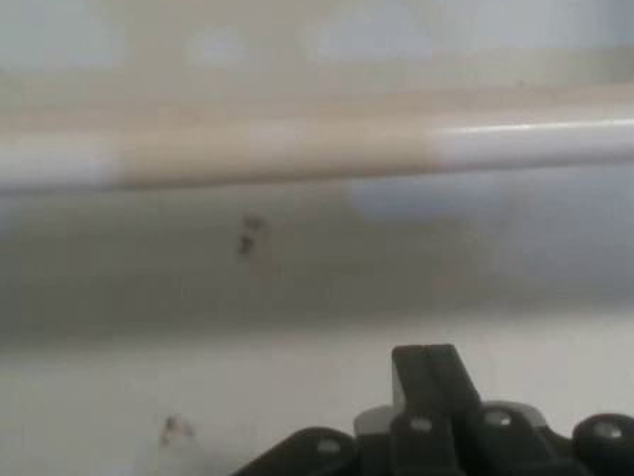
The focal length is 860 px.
depth of the spot at pixel 522,144
=> approx. 7.8 inches
Please report the distance between the lens and the spot at pixel 217,80.
=> approx. 13.3 inches
Report the depth value at the spot at pixel 513,379.
=> approx. 12.0 inches
Give the depth of the spot at pixel 264,123 relative to the camera.
=> approx. 7.4 inches
